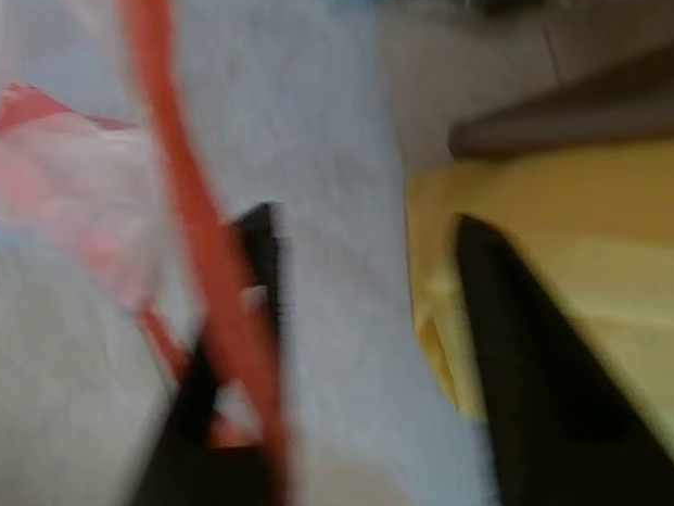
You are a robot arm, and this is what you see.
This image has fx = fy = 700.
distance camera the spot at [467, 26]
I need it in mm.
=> 437mm
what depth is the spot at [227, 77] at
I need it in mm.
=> 402mm
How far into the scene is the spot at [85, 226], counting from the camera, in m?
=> 0.387m
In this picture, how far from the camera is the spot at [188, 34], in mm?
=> 393mm
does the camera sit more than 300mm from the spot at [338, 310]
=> yep
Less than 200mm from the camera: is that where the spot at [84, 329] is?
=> nope
